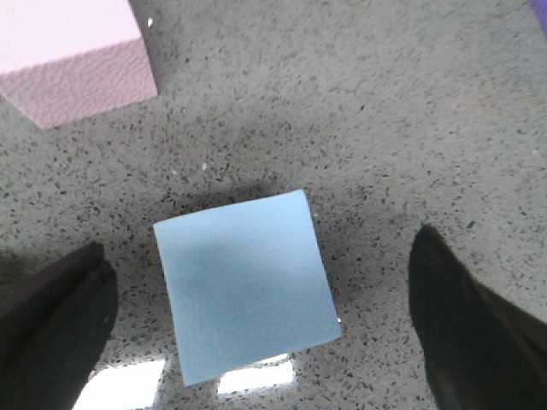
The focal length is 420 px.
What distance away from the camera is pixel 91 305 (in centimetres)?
8.4

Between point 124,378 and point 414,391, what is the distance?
143 millimetres

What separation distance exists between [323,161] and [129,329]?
0.13 m

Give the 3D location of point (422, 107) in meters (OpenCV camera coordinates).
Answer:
(0.088, -0.047, 0.250)

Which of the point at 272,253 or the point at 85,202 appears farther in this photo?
the point at 85,202

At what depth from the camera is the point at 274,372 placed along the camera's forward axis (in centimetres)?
20.7

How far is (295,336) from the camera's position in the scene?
154 millimetres

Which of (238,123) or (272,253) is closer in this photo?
(272,253)

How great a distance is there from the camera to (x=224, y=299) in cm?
15.2

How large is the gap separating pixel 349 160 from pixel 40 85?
15.4cm

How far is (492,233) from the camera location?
24.0 centimetres

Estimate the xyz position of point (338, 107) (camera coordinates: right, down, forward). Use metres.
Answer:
(0.037, -0.045, 0.241)

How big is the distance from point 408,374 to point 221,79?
0.607 ft

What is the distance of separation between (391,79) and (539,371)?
211mm

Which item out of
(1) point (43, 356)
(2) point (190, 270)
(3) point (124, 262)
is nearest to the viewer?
(1) point (43, 356)

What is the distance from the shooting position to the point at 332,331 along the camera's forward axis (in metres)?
0.16

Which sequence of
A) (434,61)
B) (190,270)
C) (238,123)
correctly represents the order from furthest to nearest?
1. (434,61)
2. (238,123)
3. (190,270)

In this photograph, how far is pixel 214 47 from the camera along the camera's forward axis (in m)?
0.24

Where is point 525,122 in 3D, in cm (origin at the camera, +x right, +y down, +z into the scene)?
(15.4, -3.9, 25.9)

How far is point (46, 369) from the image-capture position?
0.07 meters

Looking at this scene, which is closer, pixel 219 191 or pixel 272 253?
pixel 272 253

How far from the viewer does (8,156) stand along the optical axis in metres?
0.21

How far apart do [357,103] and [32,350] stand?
0.689 feet
